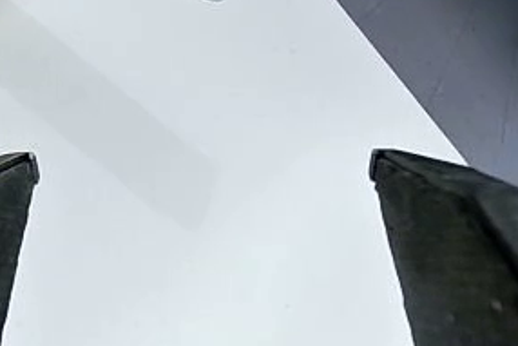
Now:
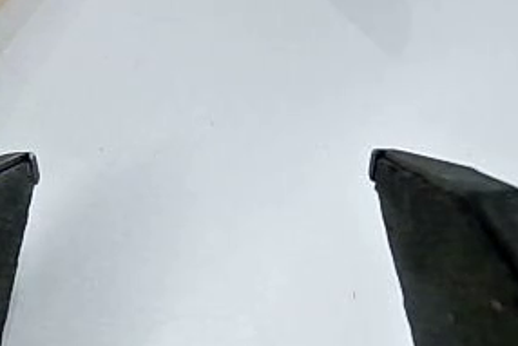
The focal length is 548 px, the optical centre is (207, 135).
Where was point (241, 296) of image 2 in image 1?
out of view
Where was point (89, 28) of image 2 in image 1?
out of view
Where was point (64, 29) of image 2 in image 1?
out of view
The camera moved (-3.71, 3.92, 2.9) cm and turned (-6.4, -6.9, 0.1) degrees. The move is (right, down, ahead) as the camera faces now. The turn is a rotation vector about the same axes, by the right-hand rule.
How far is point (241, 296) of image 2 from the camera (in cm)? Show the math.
In image 1: out of view, so can't triangulate
Depth ≈ 13.0 cm
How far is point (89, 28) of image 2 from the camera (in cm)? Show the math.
In image 1: out of view, so can't triangulate
Depth ≈ 13.8 cm
